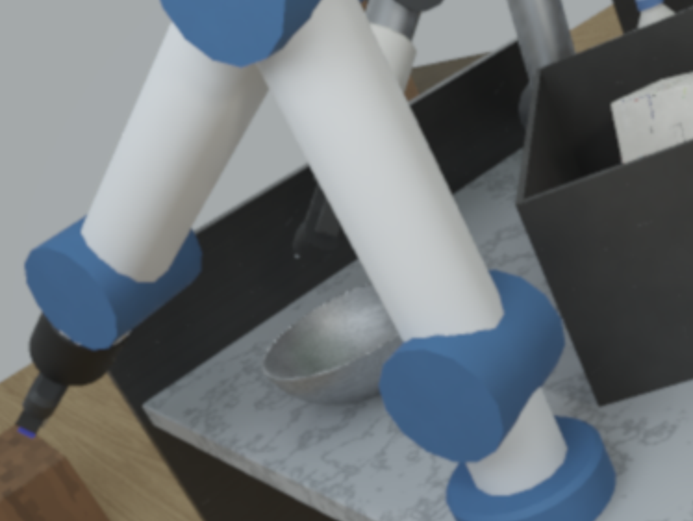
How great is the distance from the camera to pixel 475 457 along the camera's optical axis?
586mm

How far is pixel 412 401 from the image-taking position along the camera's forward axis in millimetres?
592

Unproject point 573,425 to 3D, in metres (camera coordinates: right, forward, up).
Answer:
(0.151, 0.646, -0.109)

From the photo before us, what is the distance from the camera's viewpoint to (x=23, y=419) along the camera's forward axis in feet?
2.80

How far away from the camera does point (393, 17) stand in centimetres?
104.5

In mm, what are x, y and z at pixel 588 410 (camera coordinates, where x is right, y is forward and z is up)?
(179, 720, -111)

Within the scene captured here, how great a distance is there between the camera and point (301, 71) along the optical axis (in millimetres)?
532

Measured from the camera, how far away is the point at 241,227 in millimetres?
1223

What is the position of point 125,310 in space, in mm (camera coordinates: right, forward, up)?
(-152, 707, -35)

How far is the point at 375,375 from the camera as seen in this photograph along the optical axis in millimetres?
857

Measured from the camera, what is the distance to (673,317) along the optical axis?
2.222 ft

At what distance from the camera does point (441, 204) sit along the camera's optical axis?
1.849 feet
